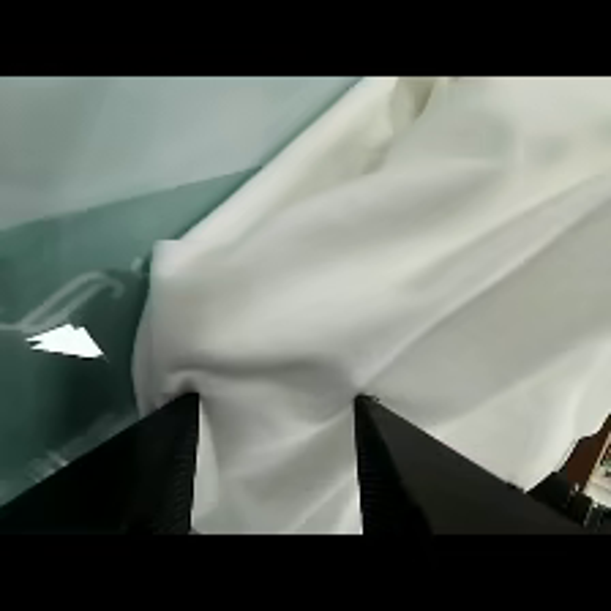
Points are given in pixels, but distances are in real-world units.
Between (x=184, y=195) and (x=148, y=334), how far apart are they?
0.114 ft

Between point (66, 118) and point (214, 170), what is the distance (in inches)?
1.78

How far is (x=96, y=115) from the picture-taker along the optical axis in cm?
12.6

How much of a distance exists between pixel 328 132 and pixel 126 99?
0.236 ft

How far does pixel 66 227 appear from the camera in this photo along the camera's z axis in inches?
5.12

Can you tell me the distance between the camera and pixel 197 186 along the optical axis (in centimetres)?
15.7

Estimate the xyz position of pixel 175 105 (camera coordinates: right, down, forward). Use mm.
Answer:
(-23, -46, 141)

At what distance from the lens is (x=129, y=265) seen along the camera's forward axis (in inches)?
5.82

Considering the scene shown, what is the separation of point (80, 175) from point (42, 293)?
2.5cm

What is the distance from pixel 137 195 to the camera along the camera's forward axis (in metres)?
0.142

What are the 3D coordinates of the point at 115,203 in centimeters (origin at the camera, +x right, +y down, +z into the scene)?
(-3.6, -2.4, 13.8)

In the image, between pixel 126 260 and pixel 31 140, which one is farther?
pixel 126 260

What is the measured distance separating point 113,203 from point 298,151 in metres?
0.063

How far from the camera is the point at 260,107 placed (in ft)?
0.540

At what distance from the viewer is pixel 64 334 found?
5.48 inches

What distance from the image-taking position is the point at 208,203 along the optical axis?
16.2 cm

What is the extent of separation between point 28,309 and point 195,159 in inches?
2.03

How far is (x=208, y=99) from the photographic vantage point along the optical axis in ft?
0.488

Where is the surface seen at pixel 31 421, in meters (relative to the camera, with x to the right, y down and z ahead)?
(-0.054, 0.023, 0.141)

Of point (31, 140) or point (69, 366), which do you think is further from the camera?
point (69, 366)

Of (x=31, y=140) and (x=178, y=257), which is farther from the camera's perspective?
(x=178, y=257)
